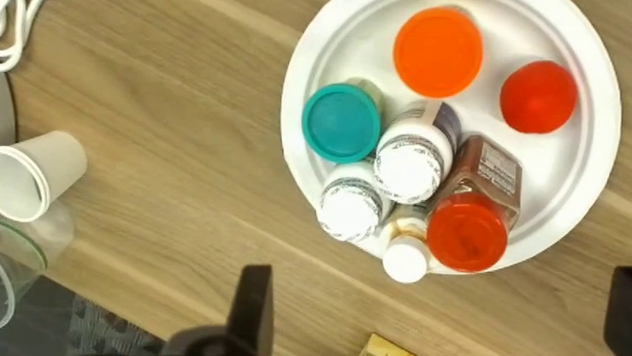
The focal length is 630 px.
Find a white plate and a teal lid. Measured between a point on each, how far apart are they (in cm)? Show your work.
White plate: pixel (532, 22), depth ≈ 37.7 cm
Teal lid: pixel (342, 122), depth ≈ 39.6 cm
Offset in the image plane ≈ 12.7 cm
Depth offset = 39.6 - 37.7 = 1.9 cm
Distance = √(offset in the image plane² + depth offset²) = √(12.7² + 1.9²) = 12.8 cm
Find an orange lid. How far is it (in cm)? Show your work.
Pixel: (437, 44)
Edge pixels: (393, 52), (482, 52)
Apparent span = 482 - 393 = 89 px
Actual span ≈ 5.0 cm
Distance from the camera = focal length · actual span / apparent span = 630 · 5.0 / 89 = 35.4 cm
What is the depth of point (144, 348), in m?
0.738
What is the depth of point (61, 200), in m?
0.565
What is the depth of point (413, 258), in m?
0.371
